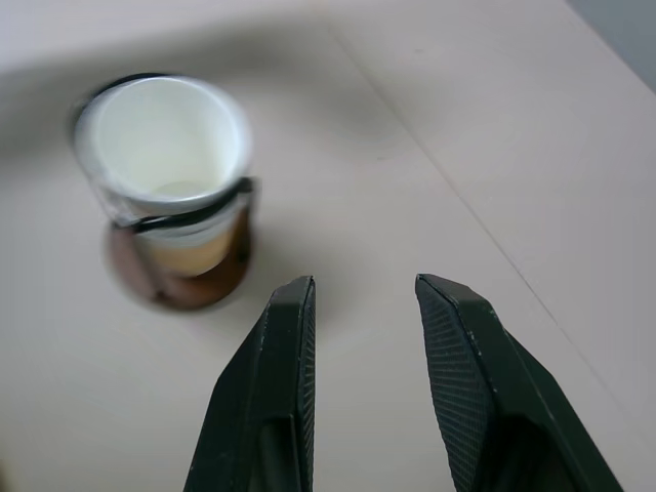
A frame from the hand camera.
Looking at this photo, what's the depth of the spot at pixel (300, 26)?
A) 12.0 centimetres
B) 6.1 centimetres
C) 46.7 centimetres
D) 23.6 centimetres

C

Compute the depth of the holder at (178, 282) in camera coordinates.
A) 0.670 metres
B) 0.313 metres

B

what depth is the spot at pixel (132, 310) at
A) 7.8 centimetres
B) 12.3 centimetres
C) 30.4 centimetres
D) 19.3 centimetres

C

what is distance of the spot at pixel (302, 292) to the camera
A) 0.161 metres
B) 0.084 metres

B

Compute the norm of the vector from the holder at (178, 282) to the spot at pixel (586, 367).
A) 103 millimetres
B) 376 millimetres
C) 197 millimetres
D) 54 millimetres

B

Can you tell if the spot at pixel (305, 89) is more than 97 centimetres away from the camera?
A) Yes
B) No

B

